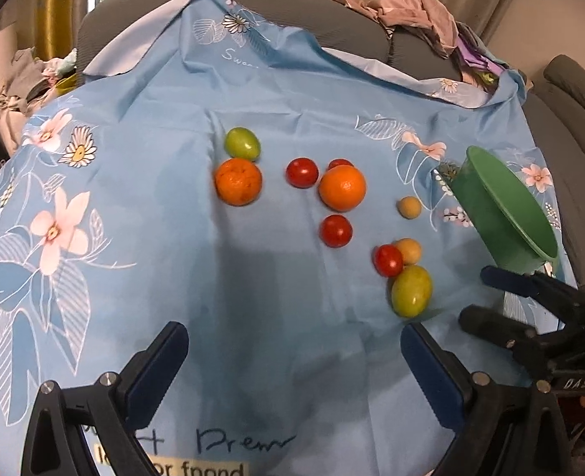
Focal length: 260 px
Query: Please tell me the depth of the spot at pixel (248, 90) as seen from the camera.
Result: That's 0.310 metres.
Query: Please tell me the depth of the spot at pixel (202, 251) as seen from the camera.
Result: That's 0.168 metres.
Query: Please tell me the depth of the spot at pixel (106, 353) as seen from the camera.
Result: That's 0.126 metres.
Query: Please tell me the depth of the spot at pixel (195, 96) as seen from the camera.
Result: That's 0.315 metres.
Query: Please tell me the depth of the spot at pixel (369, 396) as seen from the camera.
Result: That's 0.136 metres.
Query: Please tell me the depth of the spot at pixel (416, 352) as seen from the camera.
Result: That's 0.089 metres.
